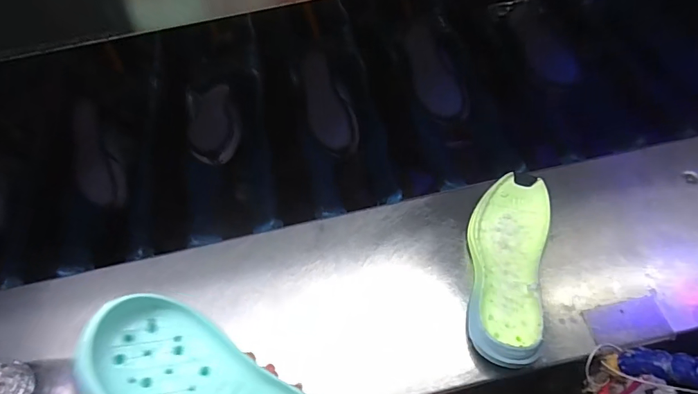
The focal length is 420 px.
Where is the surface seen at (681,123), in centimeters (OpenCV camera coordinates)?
(52.8, -11.7, 66.3)

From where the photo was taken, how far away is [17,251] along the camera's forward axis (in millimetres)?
634

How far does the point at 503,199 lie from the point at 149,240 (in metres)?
0.516

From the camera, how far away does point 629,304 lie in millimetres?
477

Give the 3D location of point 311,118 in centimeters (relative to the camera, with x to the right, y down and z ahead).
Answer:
(-6.2, -13.0, 69.5)

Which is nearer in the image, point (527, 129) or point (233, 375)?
point (233, 375)

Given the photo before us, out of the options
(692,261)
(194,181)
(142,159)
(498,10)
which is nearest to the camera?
(692,261)

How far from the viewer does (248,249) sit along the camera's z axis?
1.788 feet

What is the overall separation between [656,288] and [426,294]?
0.265m

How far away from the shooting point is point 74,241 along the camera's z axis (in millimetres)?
633

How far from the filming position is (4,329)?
1.707 feet

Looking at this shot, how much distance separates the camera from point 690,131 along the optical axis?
0.654 metres

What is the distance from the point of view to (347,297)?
508 mm

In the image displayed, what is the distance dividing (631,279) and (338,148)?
429 millimetres

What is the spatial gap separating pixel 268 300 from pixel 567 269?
14.29 inches

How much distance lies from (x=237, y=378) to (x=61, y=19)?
0.741m

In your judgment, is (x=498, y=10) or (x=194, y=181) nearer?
(x=194, y=181)

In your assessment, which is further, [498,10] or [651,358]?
[498,10]

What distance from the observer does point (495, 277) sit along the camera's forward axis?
485 mm

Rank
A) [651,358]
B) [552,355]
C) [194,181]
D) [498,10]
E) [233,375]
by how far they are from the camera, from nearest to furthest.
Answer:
1. [233,375]
2. [651,358]
3. [552,355]
4. [194,181]
5. [498,10]

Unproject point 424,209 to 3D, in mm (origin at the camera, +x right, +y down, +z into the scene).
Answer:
(100, 17, 557)

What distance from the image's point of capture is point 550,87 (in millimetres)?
734

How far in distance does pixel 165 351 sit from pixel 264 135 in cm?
44.7
